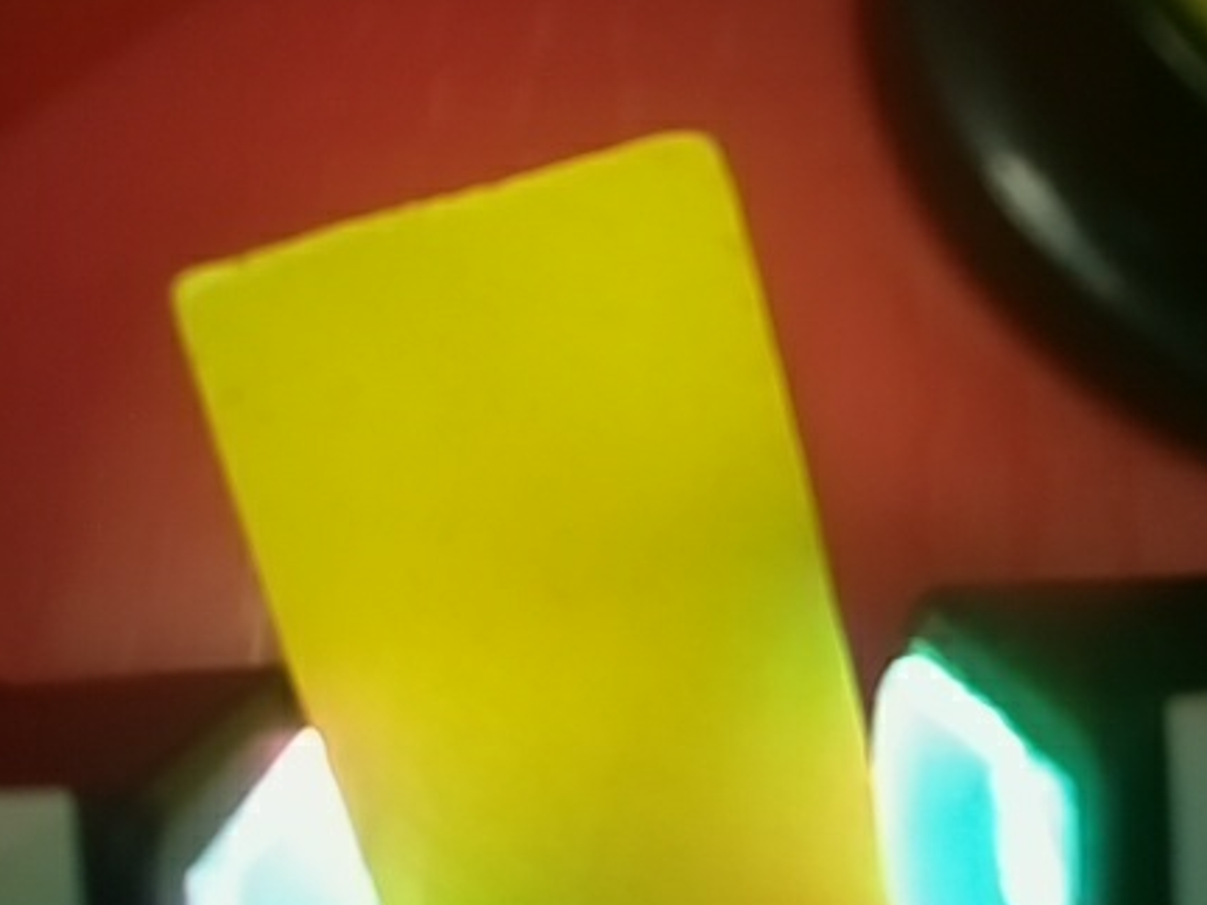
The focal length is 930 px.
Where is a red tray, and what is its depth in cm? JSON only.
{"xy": [104, 135], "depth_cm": 7.6}
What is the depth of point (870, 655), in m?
0.068
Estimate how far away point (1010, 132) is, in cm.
6.5
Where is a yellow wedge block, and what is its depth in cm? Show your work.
Location: (537, 641)
Endpoints: (317, 727), (831, 584)
Size in the image = sqrt((831 - 317)^2 + (727 - 584)^2) = 534 px
True size ≈ 3.3 cm
Depth = focal length * true size / size in the image = 930 * 3.3 / 534 = 5.7 cm
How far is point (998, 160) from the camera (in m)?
0.066
